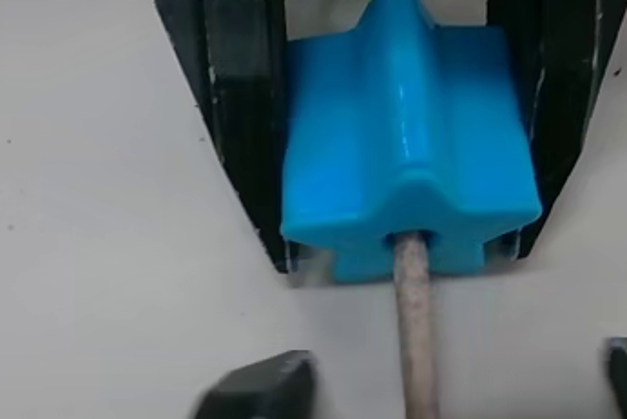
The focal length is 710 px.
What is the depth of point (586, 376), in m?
0.101
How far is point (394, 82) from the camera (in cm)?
8.6
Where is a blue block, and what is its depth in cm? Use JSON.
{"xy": [406, 135], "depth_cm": 8.2}
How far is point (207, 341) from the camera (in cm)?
10.3
